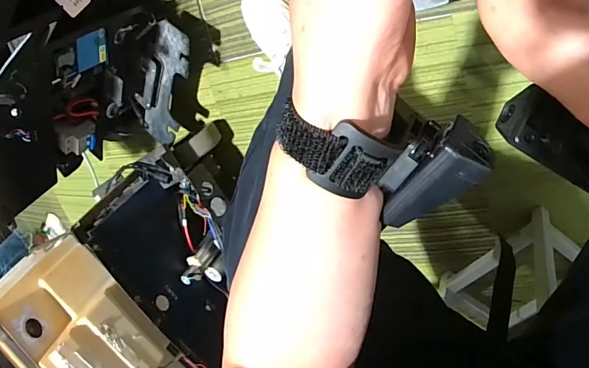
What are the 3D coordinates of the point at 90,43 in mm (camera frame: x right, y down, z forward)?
(-375, -214, 678)

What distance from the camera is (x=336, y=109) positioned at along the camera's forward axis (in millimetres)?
176

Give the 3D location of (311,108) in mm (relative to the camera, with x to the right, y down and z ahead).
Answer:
(7, -31, 178)

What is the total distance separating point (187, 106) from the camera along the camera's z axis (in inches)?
35.59

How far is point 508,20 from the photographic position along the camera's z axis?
13.2 cm

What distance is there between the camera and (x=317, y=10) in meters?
0.16

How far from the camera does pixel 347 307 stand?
0.789 ft

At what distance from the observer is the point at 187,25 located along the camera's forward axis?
2.632ft

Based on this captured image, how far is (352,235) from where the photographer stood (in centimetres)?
21.4

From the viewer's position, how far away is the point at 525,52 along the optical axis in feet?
0.43

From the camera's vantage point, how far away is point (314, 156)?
18.6 centimetres
